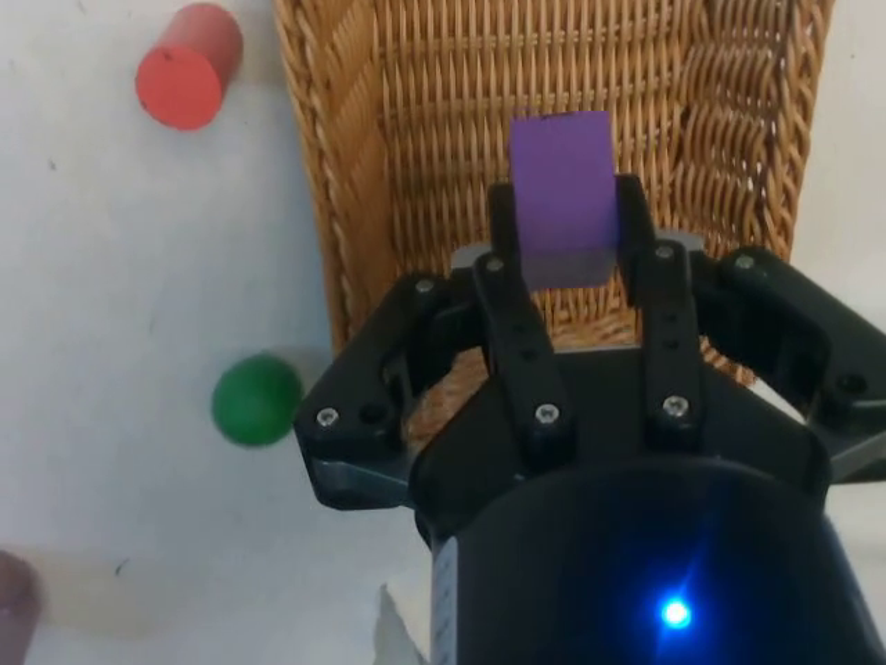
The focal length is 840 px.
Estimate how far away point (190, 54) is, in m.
0.287
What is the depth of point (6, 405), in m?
0.429
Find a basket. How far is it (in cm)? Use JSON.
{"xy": [719, 166], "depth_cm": 35.3}
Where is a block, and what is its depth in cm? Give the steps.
Position in the image: (562, 194)
Edge pixels: (516, 205), (616, 197)
Size in the image = √((616 - 516)² + (205 - 197)²) = 100 px
True size ≈ 2.5 cm
Distance = focal length · true size / size in the image = 840 · 2.5 / 100 = 21.0 cm
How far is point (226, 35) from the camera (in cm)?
31.9
